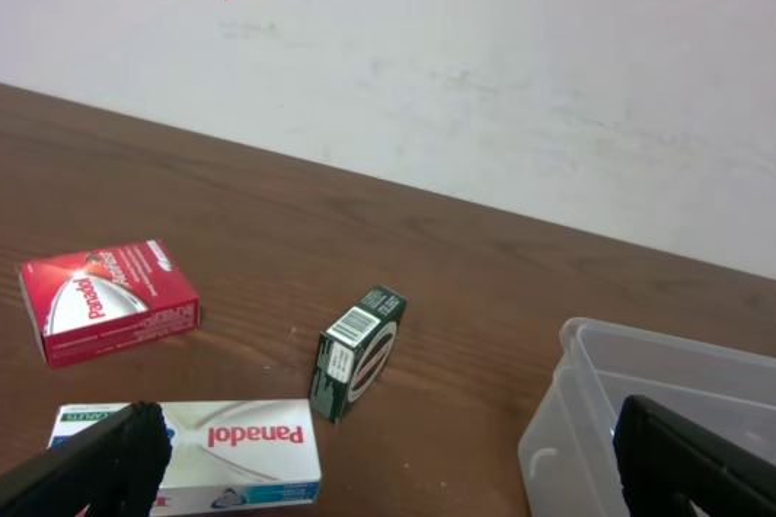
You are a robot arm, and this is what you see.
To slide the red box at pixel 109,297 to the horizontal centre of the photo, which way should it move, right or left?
Right
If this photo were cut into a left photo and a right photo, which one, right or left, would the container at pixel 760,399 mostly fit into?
Right
